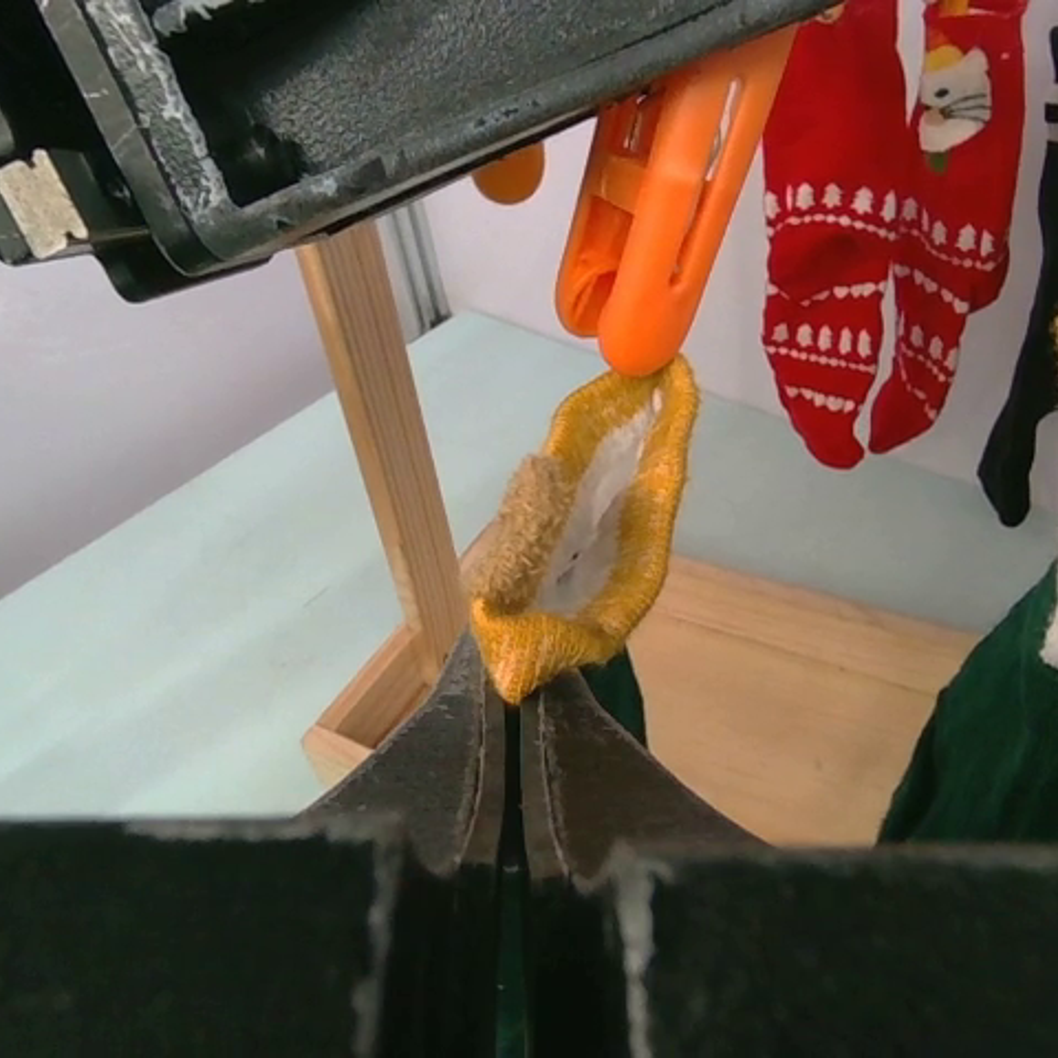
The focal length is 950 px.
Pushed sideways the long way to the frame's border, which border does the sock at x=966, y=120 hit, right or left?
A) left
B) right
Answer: A) left
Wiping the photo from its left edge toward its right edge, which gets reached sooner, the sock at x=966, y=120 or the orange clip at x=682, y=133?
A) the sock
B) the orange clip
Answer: B) the orange clip
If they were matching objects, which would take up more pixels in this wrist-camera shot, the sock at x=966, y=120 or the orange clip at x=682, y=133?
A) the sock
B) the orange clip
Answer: B) the orange clip
